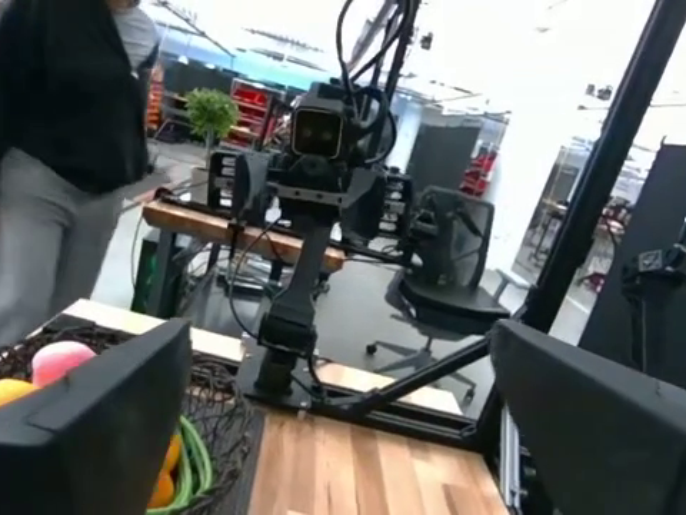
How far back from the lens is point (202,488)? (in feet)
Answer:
1.6 feet
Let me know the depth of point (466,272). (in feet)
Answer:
8.9 feet
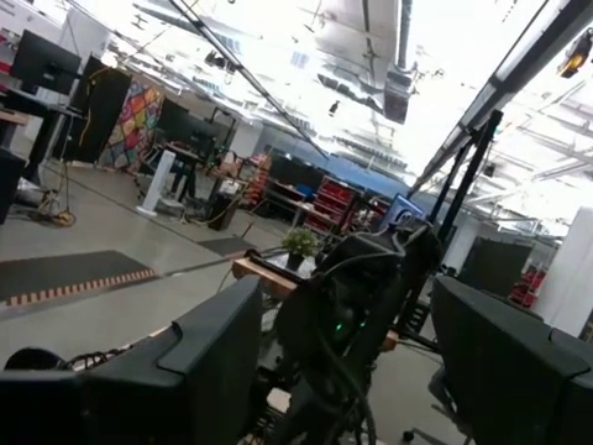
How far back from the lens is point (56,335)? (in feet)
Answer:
7.2 feet
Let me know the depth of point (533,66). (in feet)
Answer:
6.5 feet
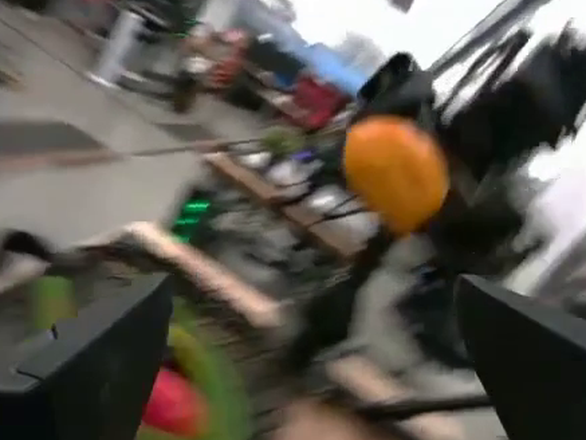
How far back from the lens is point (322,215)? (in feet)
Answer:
6.1 feet
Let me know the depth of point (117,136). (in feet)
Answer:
12.6 feet
